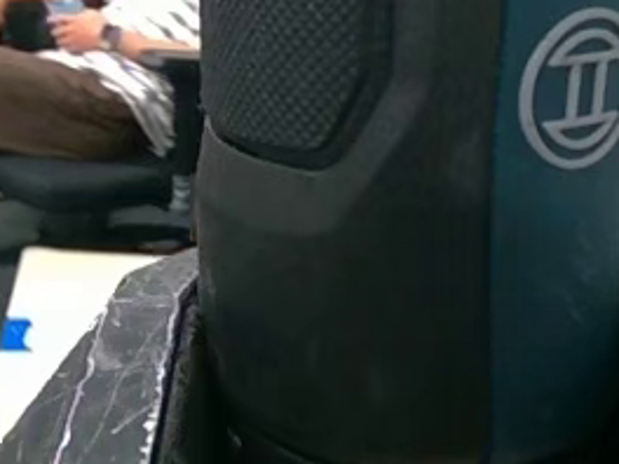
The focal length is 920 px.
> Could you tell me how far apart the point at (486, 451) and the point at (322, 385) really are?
1.3 cm.
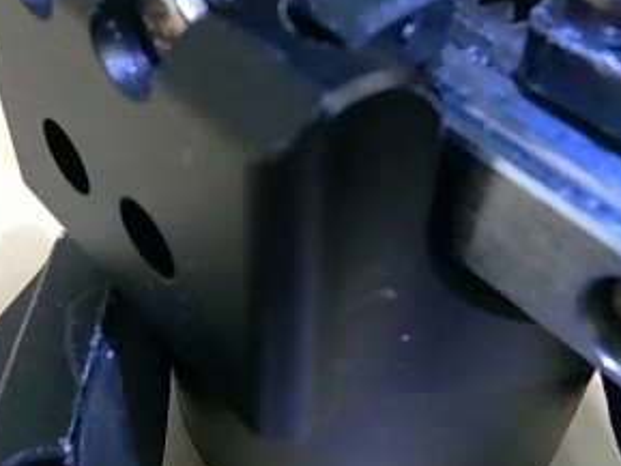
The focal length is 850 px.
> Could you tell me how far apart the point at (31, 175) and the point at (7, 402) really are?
2.0 cm.
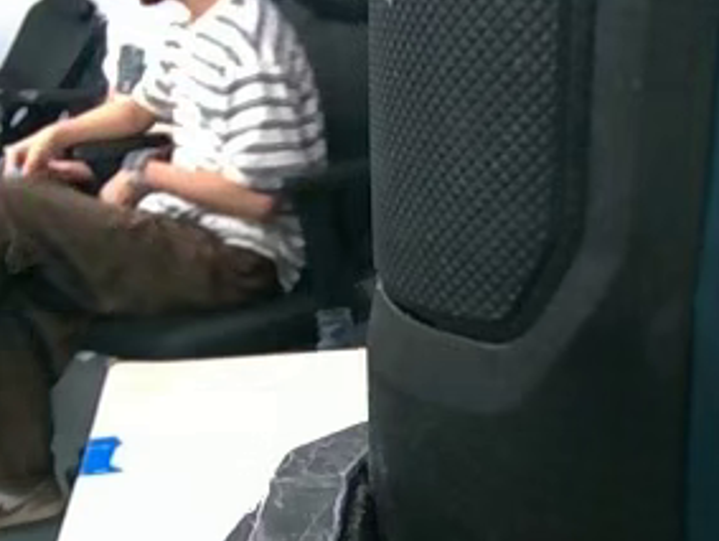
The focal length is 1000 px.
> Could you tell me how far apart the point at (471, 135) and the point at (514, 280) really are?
0.9 cm.
